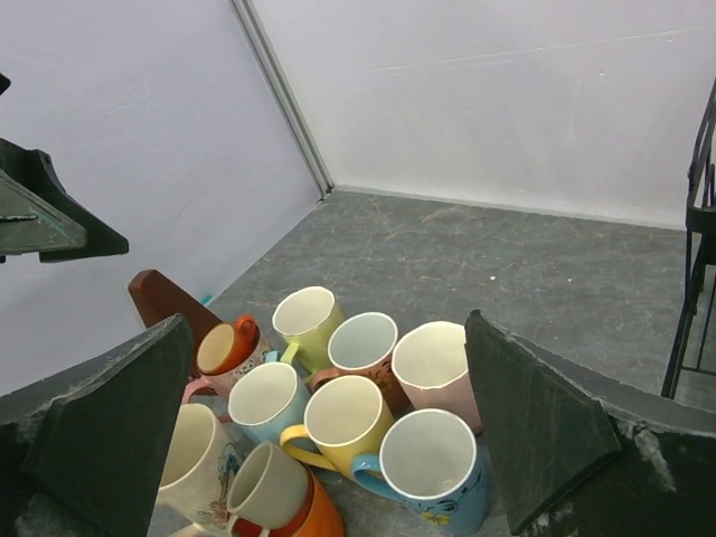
Question: From where the camera stands, is the point at (705, 397) or the point at (27, 35) closer?
Answer: point at (705, 397)

Question: Okay, how far behind the point at (148, 294) does the point at (335, 271) sit, in meters?
Answer: 0.214

Question: what is distance of the point at (562, 128) to the camera
(in meters)
Answer: 0.673

Question: What depth does the camera see the point at (244, 231) at, in meters?
Answer: 1.004

Question: the depth at the point at (564, 307), in meters?
Answer: 0.598

